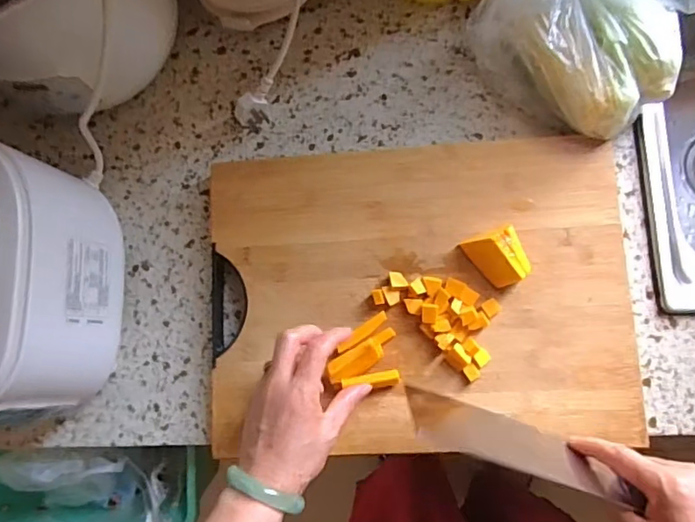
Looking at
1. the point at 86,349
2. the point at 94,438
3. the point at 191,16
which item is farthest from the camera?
the point at 191,16

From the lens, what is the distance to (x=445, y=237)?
1.682 feet

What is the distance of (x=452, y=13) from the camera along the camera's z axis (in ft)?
1.879

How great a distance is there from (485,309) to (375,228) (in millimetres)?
130

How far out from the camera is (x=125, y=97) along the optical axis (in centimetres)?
56.7

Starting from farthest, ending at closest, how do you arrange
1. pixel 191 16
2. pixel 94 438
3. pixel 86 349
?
pixel 191 16 > pixel 94 438 > pixel 86 349

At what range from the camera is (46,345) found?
426 mm

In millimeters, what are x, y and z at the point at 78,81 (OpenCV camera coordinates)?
(-250, -167, 492)

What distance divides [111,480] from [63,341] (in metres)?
0.239

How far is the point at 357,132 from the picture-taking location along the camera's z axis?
56.4 centimetres

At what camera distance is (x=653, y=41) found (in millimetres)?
483

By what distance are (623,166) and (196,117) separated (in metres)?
0.451

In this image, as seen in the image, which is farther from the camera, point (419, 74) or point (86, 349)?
point (419, 74)

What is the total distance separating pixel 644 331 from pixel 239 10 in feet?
1.674

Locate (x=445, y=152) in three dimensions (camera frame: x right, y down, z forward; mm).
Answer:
(97, -108, 527)

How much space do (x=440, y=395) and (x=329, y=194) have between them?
220mm

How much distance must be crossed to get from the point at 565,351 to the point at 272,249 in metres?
0.294

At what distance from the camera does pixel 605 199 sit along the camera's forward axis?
50.1 centimetres

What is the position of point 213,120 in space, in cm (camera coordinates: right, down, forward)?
(-14.7, -15.3, 58.1)

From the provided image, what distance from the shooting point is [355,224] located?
1.709ft

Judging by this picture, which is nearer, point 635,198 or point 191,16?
point 635,198

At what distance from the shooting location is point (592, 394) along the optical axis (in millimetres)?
487

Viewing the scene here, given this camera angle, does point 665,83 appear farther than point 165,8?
No
